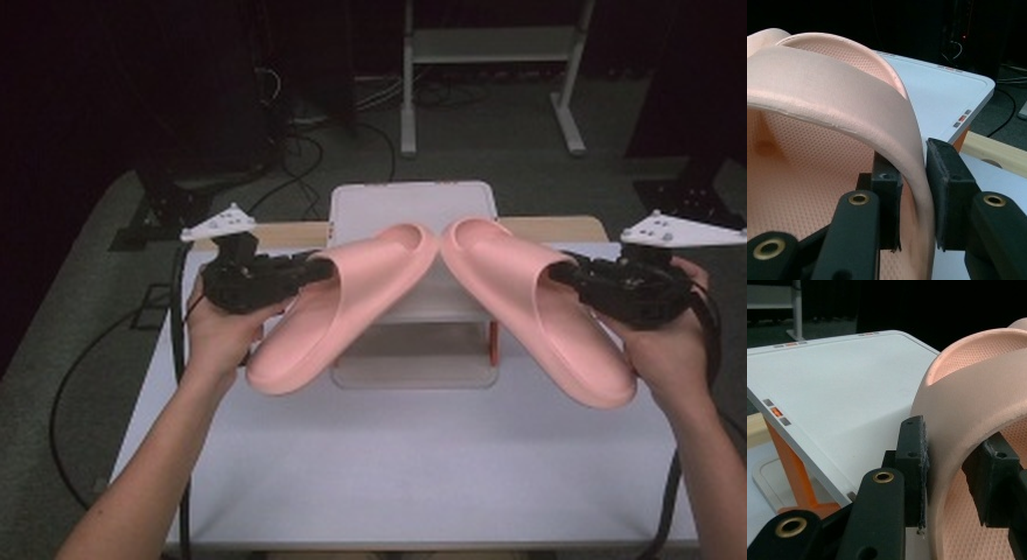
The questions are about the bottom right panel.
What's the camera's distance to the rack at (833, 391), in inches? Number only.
9.6

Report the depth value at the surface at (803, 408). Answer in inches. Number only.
8.5

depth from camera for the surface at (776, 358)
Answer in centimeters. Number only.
27.0

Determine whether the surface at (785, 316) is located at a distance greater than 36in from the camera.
yes

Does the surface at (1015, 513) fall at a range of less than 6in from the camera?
yes

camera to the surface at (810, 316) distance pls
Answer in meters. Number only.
2.370

